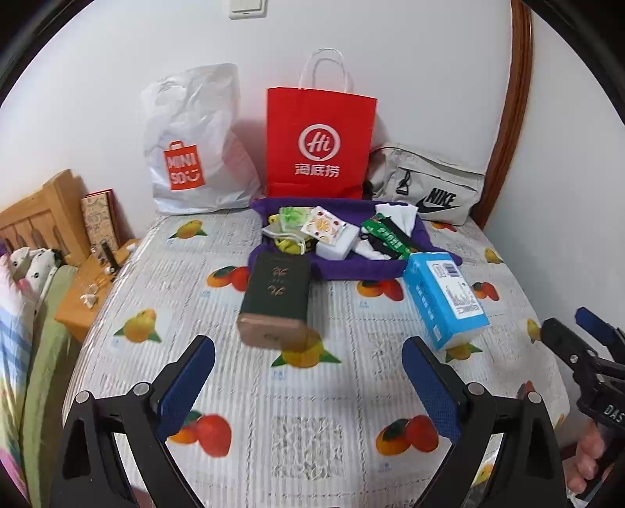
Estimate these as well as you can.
(1) Range to the orange-print packet seen at (x=324, y=227)? Answer in a sentence.
Solution: Its depth is about 41.3 cm.
(2) Does the camera see the dark green box seen at (x=275, y=299) from a shorter distance than the white plastic bag seen at (x=191, y=145)?
Solution: yes
(3) Next: the green pouch seen at (x=291, y=217) or the fruit-print table cover seen at (x=313, y=422), which is closer to the camera? Answer in a sentence.
Solution: The fruit-print table cover is closest.
(4) How far away does the red paper bag seen at (x=318, y=143) sit from the point where this was shot? Answer in a sentence.
Solution: It's about 45.9 cm away.
(5) Using depth, how far is the surface at (x=344, y=98) from the dark green box seen at (x=275, y=299)? Answer in a sentence.
Solution: That's roughly 41.6 cm.
(6) quick check: the surface at (x=456, y=217) or the green wrapper seen at (x=385, y=235) closer to cam? Answer in a sentence.
Solution: It looks like the green wrapper seen at (x=385, y=235) is nearer.
